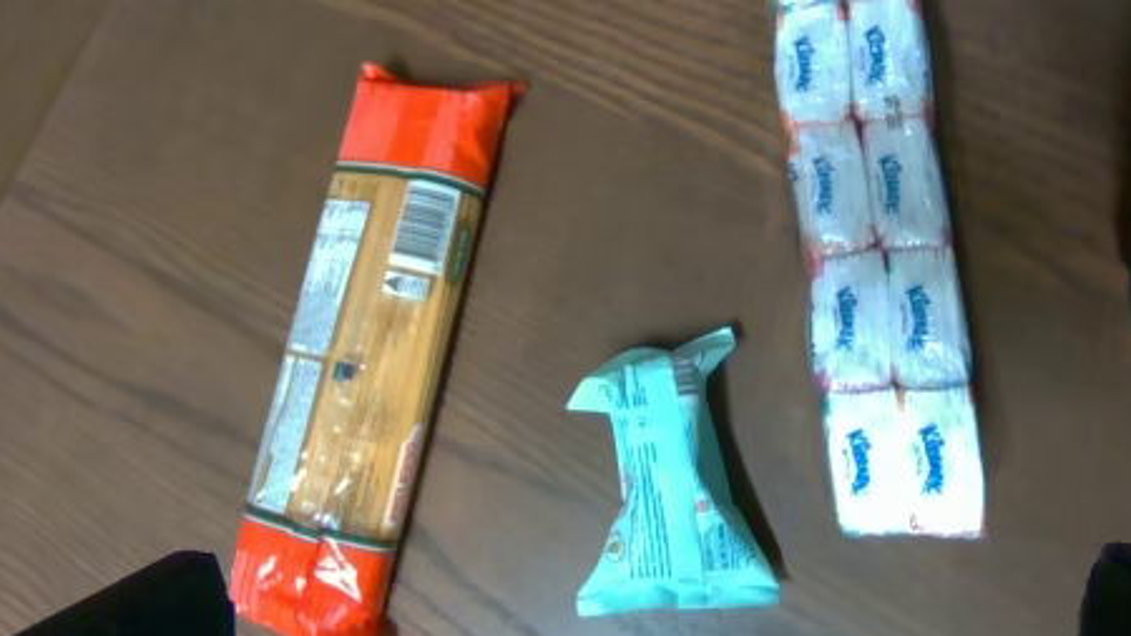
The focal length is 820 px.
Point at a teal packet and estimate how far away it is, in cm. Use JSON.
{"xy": [684, 561], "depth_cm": 34.4}
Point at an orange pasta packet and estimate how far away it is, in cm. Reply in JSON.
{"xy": [400, 222], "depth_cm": 40.5}
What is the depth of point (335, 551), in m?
0.384
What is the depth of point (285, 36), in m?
0.487
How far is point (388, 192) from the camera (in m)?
0.410
